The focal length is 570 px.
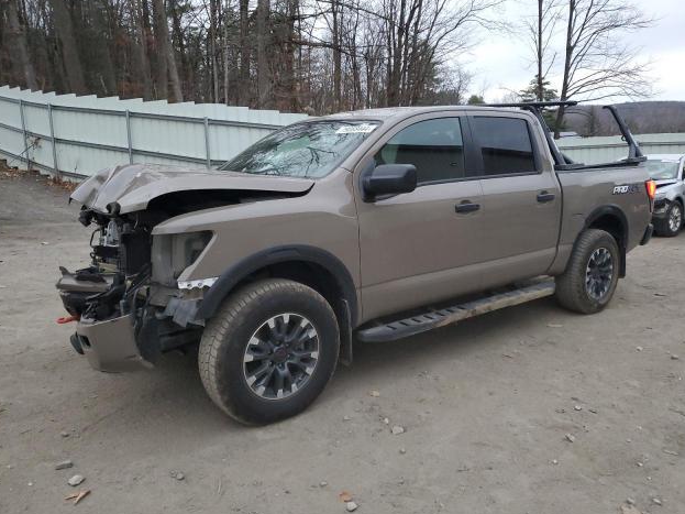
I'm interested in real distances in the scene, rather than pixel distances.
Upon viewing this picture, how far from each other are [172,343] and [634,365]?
3417 mm

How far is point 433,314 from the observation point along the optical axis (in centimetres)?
427

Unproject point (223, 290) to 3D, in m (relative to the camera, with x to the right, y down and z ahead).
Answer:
(-0.65, 0.18, 3.16)

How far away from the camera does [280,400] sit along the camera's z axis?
11.3 ft

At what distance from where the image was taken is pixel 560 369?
14.2 feet

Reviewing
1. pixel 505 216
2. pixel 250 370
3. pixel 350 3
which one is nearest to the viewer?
pixel 250 370

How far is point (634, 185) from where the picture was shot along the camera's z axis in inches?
229

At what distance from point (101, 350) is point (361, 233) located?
168 centimetres

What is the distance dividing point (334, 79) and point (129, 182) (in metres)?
17.6

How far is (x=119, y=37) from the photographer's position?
26646 mm

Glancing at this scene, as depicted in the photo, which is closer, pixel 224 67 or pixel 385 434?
pixel 385 434

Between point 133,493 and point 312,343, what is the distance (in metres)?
1.27

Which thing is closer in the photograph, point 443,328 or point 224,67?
point 443,328

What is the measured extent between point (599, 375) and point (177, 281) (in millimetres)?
3075

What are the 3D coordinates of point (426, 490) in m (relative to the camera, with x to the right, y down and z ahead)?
(0.42, 1.16, 2.87)

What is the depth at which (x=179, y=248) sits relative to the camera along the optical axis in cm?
322

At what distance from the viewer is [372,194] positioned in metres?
3.72

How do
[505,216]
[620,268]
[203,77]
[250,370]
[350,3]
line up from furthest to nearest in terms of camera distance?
[203,77], [350,3], [620,268], [505,216], [250,370]

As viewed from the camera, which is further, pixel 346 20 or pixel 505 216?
pixel 346 20

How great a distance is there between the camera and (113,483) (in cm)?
293

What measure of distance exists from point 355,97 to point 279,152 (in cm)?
1646

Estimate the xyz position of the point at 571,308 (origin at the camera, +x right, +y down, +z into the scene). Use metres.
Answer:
(2.23, 0.50, 5.59)

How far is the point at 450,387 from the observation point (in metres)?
4.00
